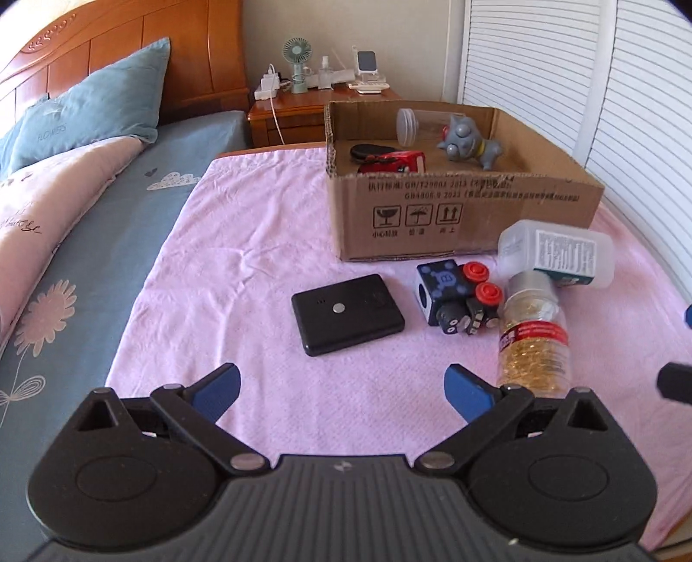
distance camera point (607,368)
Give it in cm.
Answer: 17.5
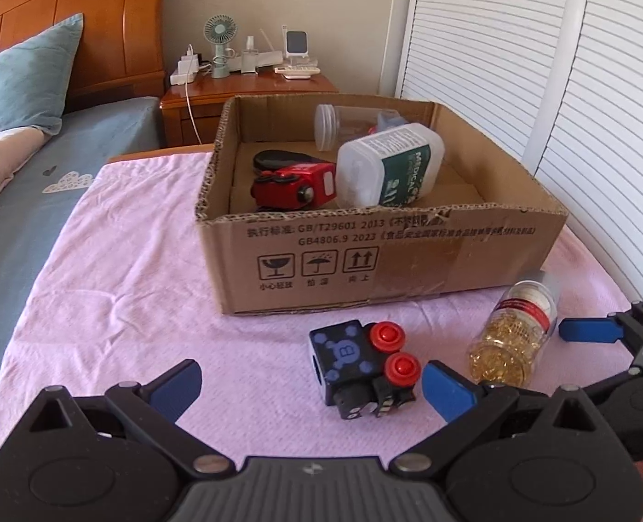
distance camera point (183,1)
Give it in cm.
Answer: 83.2
